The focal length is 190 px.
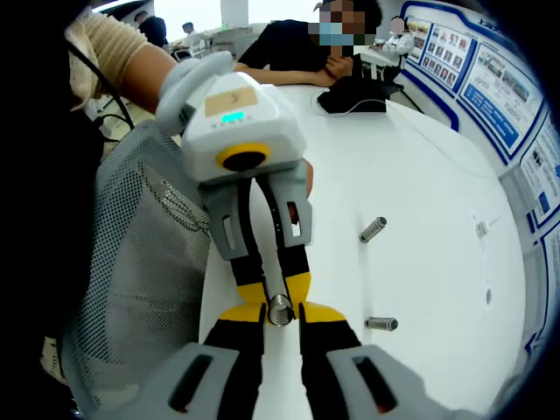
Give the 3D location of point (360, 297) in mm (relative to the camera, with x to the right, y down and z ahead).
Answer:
(100, 105, 209)

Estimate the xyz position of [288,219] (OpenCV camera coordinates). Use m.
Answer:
(0.004, 0.002, 0.135)

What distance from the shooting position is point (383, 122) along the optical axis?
1.346ft

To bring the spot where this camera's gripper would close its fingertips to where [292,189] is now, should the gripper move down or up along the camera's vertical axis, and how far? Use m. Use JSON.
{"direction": "up", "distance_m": 0.082}

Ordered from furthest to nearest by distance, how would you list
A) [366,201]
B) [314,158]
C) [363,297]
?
[314,158] → [366,201] → [363,297]

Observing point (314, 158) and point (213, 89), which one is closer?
point (213, 89)

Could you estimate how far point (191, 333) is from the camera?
209 millimetres

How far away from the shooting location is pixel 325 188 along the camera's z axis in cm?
28.6

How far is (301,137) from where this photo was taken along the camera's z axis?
0.095m

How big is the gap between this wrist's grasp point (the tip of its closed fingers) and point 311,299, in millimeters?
94

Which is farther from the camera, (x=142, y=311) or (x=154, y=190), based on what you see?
(x=154, y=190)

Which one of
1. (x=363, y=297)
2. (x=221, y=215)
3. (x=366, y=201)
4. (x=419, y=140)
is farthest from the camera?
(x=419, y=140)

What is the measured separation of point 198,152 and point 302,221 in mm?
88

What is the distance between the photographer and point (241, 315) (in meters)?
0.083

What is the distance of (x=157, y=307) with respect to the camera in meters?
0.162

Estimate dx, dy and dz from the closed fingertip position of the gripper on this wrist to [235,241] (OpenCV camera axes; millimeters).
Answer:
(-39, -43, 9)

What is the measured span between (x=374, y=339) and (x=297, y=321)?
11.0cm

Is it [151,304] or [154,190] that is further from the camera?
[154,190]

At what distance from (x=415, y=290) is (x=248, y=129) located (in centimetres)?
29.6

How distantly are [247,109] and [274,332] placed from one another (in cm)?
21.8

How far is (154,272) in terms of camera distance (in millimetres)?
176

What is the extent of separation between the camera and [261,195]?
27.4 centimetres

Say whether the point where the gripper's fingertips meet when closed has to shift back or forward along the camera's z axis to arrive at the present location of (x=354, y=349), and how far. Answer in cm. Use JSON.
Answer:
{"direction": "back", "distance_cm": 7.4}

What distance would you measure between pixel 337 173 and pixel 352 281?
17.9 centimetres

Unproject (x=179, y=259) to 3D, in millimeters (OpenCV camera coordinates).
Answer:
(-160, 67, 249)

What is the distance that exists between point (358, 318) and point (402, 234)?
151 millimetres

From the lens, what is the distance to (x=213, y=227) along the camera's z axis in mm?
133
